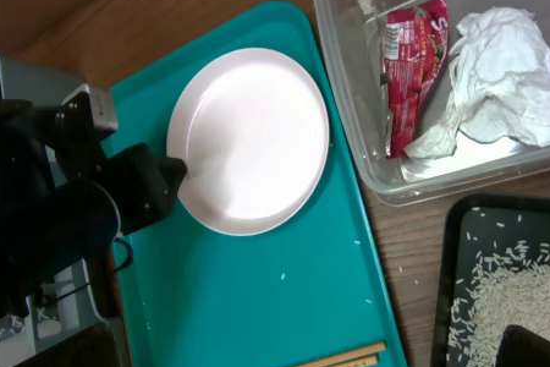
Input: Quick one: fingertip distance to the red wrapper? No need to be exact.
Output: 31 cm.
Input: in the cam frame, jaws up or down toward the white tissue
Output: Up.
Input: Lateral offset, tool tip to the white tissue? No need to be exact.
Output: 15 cm right.
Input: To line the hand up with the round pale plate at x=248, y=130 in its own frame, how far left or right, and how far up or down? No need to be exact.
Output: 6 cm left, 3 cm down.
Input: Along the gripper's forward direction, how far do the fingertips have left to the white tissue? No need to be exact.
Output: 23 cm.
